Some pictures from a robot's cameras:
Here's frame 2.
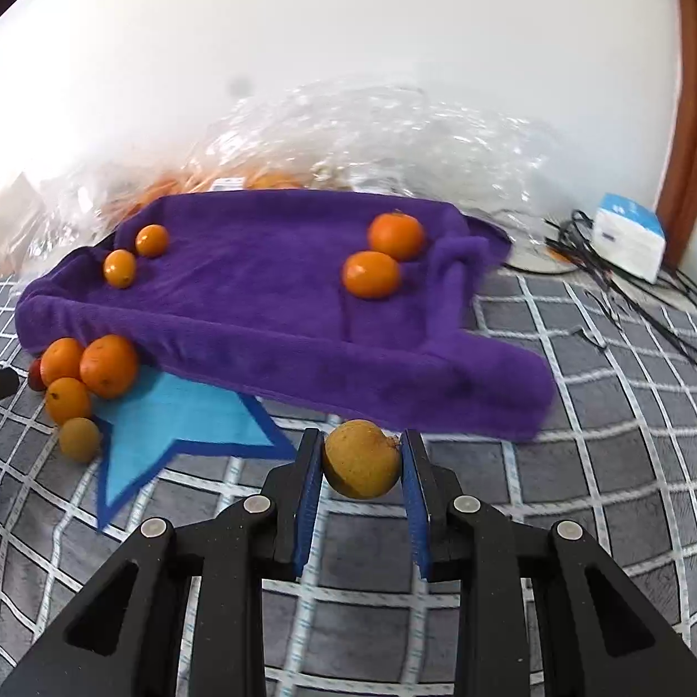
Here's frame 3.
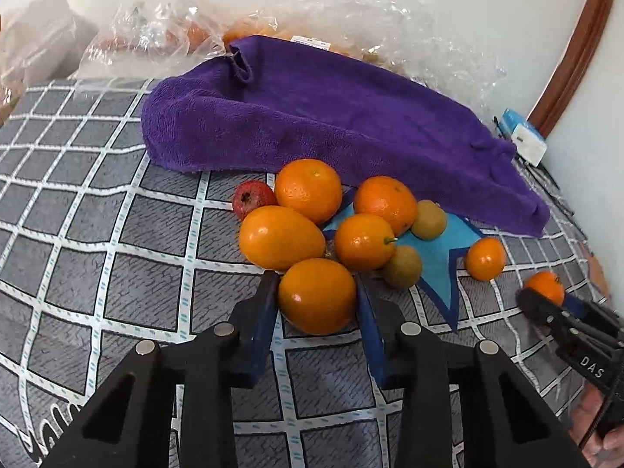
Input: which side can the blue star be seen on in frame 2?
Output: Left.
